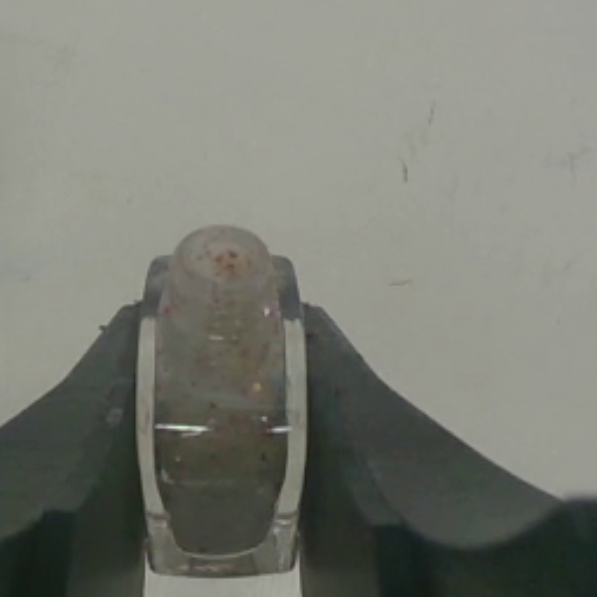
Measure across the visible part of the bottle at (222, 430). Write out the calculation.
Actual size ~ 4.6 cm
Endpoints: (222, 225), (222, 574)
Size in the image = 574 - 225 = 349 px
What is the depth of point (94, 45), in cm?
56.4
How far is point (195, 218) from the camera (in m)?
0.522
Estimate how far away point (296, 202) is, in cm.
52.9
